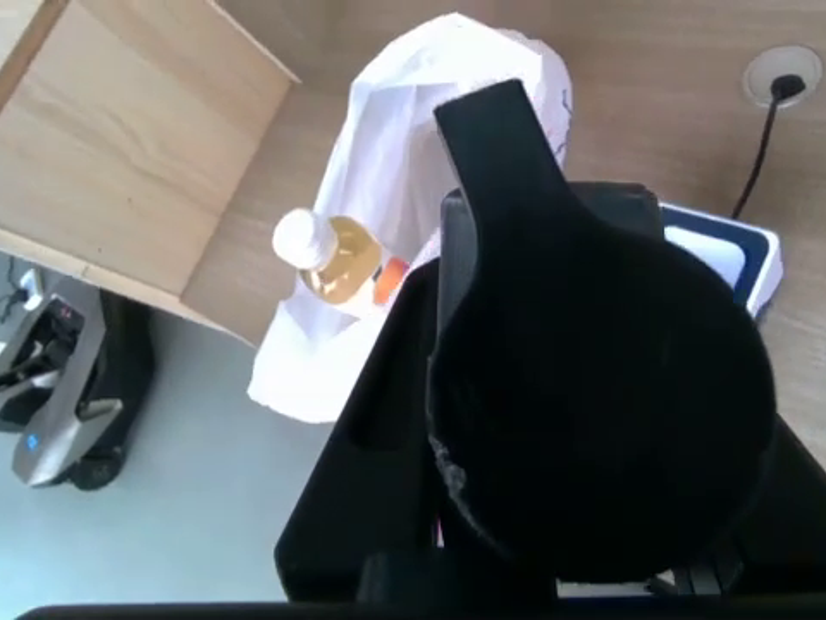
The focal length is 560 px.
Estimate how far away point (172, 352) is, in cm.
178.5
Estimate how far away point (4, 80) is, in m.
0.51
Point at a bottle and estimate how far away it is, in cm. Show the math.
Pixel: (350, 269)
Edges: (311, 289), (362, 227)
Span in the image = sqrt((362 - 311)**2 + (289 - 227)**2) = 80 px
True span ~ 5.8 cm
Distance from the camera = focal length * true span / span in the image = 560 * 5.8 / 80 = 40.6 cm
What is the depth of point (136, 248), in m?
0.65
